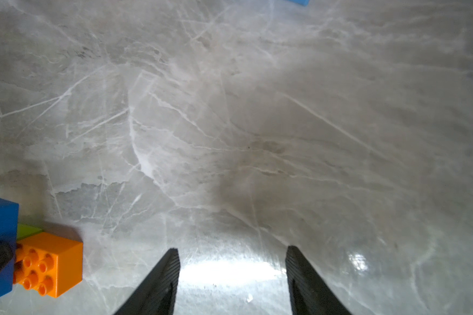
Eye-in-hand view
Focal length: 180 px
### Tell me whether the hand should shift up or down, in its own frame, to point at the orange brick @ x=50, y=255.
To aim directly at the orange brick @ x=50, y=255, the end effector must shift, in its own frame, down.

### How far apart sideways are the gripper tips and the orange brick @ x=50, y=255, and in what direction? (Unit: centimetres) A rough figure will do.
The lateral shift required before the jaws line up with the orange brick @ x=50, y=255 is 14 cm to the left.

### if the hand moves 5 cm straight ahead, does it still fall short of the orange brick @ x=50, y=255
no

